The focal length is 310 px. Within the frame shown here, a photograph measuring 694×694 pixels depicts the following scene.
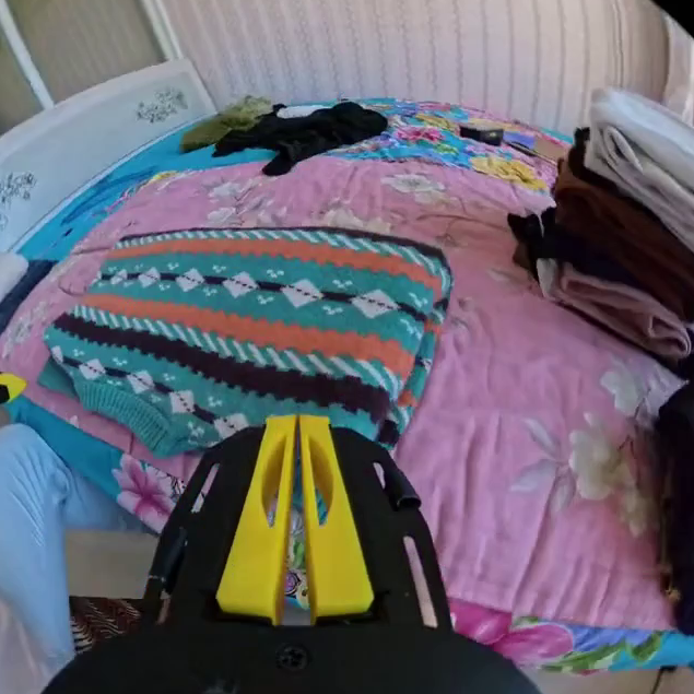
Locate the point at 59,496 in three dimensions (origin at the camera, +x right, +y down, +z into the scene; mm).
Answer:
(-439, 206, 293)

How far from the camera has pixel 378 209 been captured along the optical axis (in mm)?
518

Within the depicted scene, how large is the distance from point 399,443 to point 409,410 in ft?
0.099

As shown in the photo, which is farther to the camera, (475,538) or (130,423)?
(130,423)

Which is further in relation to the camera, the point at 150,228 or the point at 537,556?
the point at 150,228

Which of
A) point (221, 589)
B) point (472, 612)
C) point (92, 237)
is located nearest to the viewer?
point (221, 589)

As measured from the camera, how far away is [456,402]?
0.284 metres

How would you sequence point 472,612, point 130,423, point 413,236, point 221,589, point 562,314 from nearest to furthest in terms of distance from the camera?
1. point 221,589
2. point 472,612
3. point 130,423
4. point 562,314
5. point 413,236

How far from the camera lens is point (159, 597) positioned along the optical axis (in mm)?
42

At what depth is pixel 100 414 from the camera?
0.944 feet

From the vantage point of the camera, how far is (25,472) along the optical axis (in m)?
0.248

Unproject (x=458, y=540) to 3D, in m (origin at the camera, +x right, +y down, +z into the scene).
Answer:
(0.098, 0.150, 0.211)

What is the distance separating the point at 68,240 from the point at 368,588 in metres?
1.109

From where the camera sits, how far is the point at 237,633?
3.5 cm

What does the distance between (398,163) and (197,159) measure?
0.670 m

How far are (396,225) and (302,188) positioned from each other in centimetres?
23.1

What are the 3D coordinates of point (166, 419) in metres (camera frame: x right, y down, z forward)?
(-0.178, 0.066, 0.262)

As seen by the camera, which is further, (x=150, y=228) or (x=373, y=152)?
(x=373, y=152)

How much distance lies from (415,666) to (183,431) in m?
0.280

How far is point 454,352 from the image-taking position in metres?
0.320

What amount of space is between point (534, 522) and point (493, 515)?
0.044 meters

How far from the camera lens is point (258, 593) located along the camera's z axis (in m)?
0.048

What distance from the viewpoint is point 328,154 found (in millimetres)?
732
